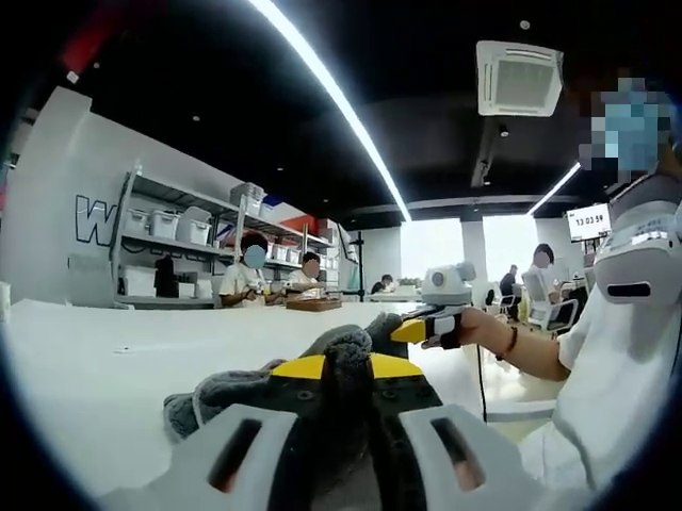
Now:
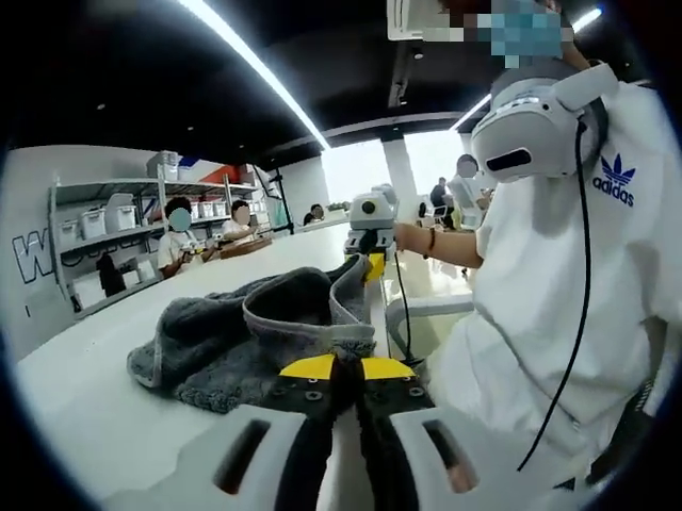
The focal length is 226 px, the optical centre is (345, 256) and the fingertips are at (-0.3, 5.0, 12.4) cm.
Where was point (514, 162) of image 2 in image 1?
[633, 292]
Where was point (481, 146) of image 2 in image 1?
[605, 271]
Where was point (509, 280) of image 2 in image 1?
[596, 400]
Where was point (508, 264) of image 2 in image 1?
[597, 384]
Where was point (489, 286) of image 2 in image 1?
[574, 404]
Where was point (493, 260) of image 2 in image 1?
[580, 375]
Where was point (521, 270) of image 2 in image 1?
[608, 393]
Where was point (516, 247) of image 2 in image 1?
[606, 367]
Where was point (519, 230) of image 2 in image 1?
[611, 350]
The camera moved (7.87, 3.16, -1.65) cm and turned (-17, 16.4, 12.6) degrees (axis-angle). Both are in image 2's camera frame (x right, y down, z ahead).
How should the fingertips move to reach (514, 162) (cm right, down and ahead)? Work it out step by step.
Match in image 1: (633, 292)
Lens distortion: too large to triangulate
Depth by eye ≈ 14.6 cm
Right of the camera ≈ 15.1 cm
Down from the camera ≈ -8.4 cm
Offset = (right, down, depth) - fingertips = (15.1, -8.4, 14.6) - (-0.3, 5.0, 12.4) = (15.4, -13.4, 2.2) cm
Would closing now pinch that exact spot? no
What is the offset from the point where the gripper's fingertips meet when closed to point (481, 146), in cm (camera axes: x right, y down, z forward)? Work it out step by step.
Match in image 1: (605, 271)
Lens distortion: too large to triangulate
Depth by eye ≈ 18.1 cm
Right of the camera ≈ 14.0 cm
Down from the camera ≈ -11.3 cm
Offset = (right, down, depth) - fingertips = (14.0, -11.3, 18.1) - (-0.3, 5.0, 12.4) = (14.3, -16.3, 5.7) cm
Would closing now pinch that exact spot? no
